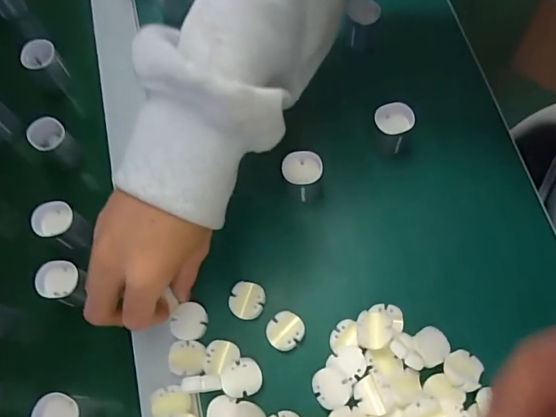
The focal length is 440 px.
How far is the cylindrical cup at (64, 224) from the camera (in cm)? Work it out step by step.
Endpoints: (32, 213), (91, 236)
Real span ≈ 5.1 cm
Span in the image = √((91 − 32)² + (236 − 213)²) = 63 px
Depth = focal length × real span ÷ span in the image = 440 × 5.1 ÷ 63 = 35.6 cm
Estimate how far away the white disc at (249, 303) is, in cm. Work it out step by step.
Endpoints: (247, 281), (247, 320)
Real span ≈ 3.0 cm
Span in the image = 320 − 281 = 39 px
Depth = focal length × real span ÷ span in the image = 440 × 3.0 ÷ 39 = 33.8 cm
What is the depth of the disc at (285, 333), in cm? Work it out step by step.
Endpoints: (299, 316), (271, 345)
Real span ≈ 3.0 cm
Span in the image = √((299 − 271)² + (345 − 316)²) = 40 px
Depth = focal length × real span ÷ span in the image = 440 × 3.0 ÷ 40 = 33.0 cm
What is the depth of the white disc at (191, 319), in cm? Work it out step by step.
Endpoints: (189, 301), (189, 341)
Real span ≈ 2.9 cm
Span in the image = 341 − 301 = 40 px
Depth = focal length × real span ÷ span in the image = 440 × 2.9 ÷ 40 = 31.9 cm
